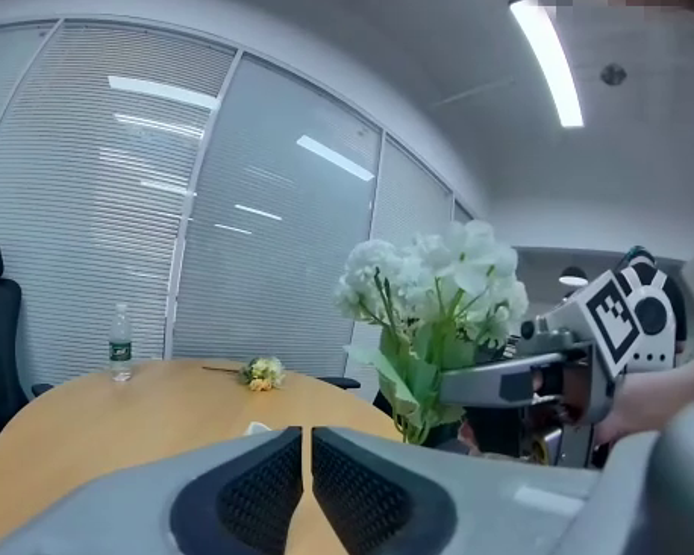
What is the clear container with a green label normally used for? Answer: It is normally used for holding drinking water.
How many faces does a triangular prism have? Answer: A triangular prism has five faces.
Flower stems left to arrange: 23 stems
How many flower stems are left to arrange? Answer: There are 23 stems left to arrange.
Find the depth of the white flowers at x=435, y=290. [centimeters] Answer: 15.6 centimeters.
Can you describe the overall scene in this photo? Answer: The photo shows an indoor room with a light wooden table, glass partitions with blinds, and bright ceiling lights. A clear bottle and a small spray of flowers rest on the table, while a bunch of white flowers is next to a second gripper on the right. Dark gripper jaws are visible at the bottom of the view.
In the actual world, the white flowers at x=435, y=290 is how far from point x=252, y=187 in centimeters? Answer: 113.7 centimeters.
